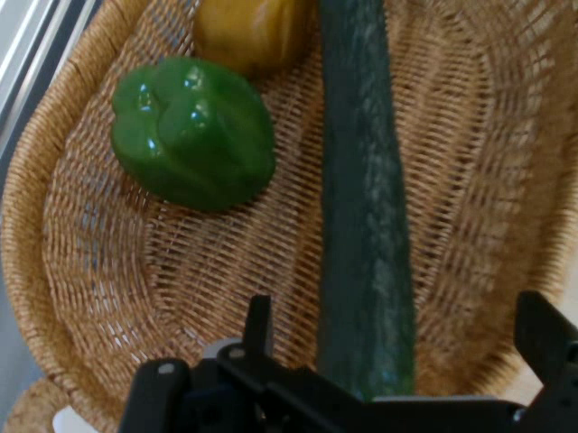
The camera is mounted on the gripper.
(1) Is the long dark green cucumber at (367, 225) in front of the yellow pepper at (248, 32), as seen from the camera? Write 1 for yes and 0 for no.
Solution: 1
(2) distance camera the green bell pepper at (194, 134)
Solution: ~25.7 cm.
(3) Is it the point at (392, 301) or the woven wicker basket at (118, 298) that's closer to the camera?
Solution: The point at (392, 301).
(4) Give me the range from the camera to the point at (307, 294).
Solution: ~30.3 cm.
